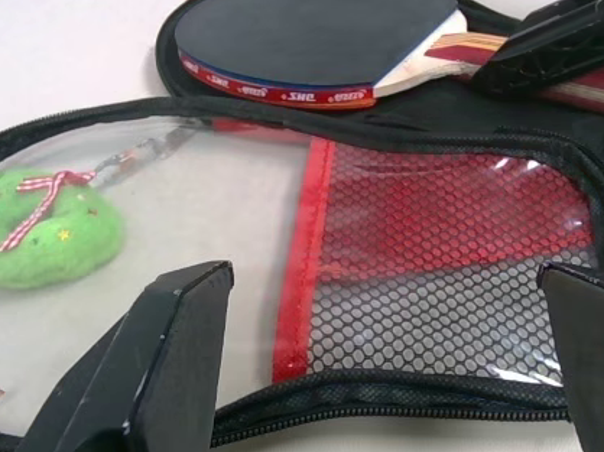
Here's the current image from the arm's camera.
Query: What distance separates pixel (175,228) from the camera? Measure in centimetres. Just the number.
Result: 22.9
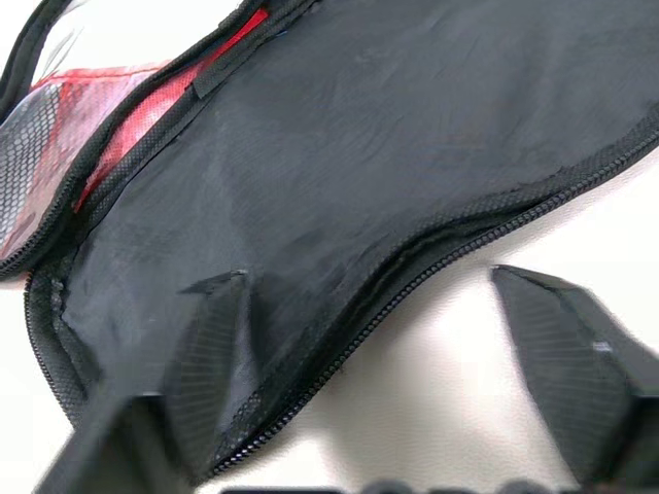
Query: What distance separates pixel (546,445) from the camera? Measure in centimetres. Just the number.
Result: 8.7
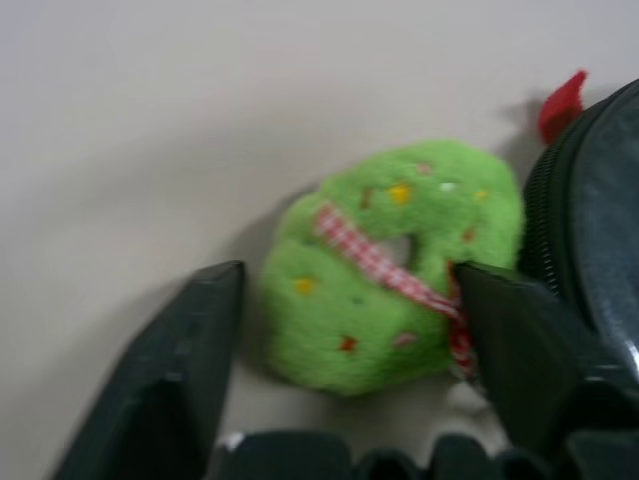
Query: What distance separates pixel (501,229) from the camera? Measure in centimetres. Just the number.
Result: 10.3
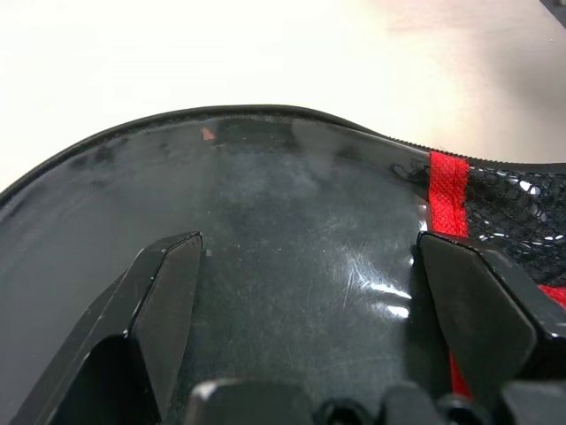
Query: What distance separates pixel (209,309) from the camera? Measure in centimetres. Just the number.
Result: 9.9
